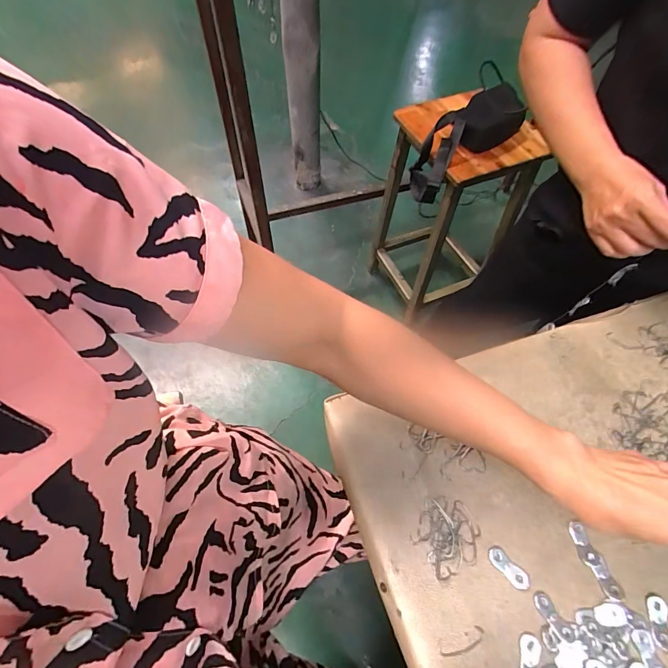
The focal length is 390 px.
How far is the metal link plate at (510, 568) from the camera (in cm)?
34.2
